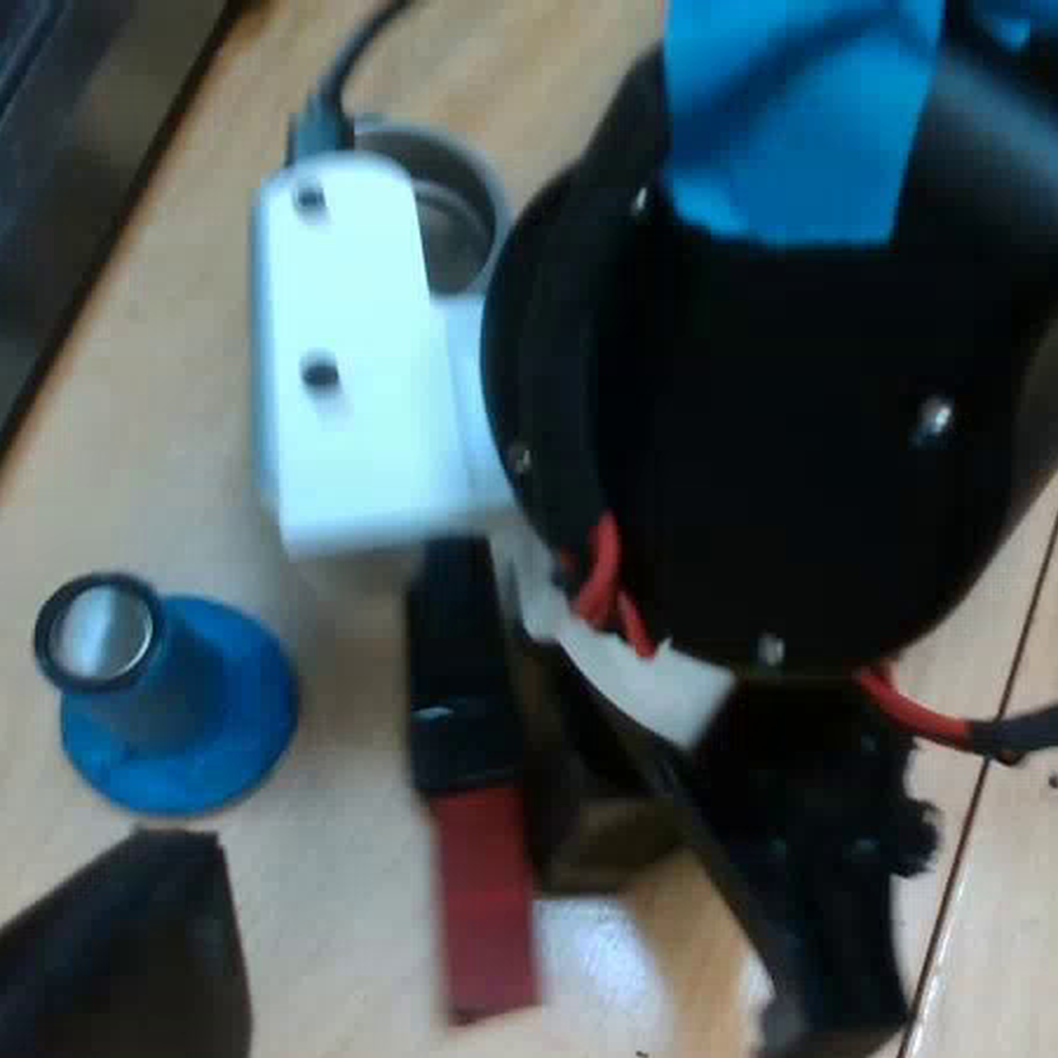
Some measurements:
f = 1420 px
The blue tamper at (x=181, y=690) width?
~47 millimetres
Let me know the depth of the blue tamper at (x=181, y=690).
~284 millimetres
